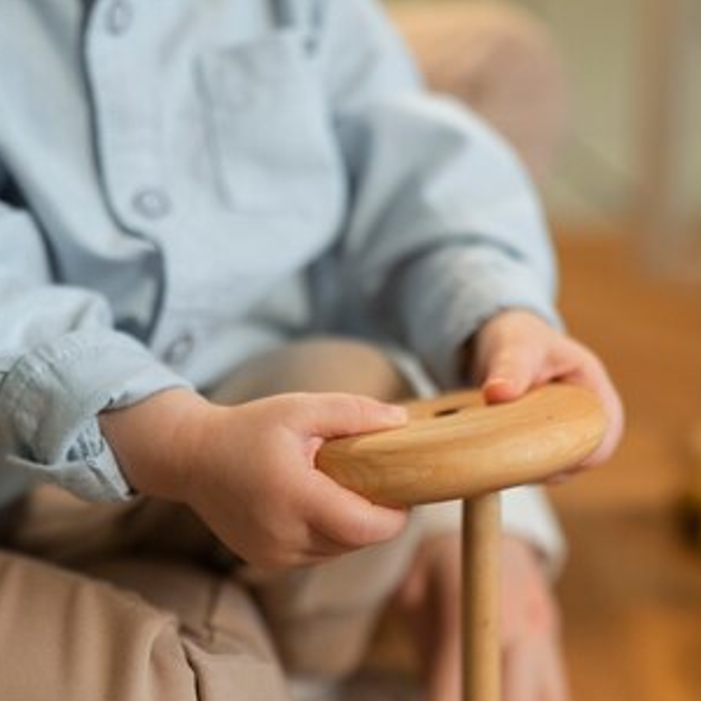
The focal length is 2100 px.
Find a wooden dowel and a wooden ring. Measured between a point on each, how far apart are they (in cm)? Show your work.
Wooden dowel: at (480, 688), depth: about 70.5 cm
Wooden ring: at (468, 447), depth: about 63.3 cm
Gap in the image plane: about 8.0 cm
Depth gap = 70.5 - 63.3 = 7.2 cm
Distance = sqrt(gap in the image plane^2 + depth gap^2) = sqrt(8.0^2 + 7.2^2) = 10.8 cm
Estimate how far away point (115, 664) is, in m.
0.696
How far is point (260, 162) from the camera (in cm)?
81.5
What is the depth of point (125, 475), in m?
0.714
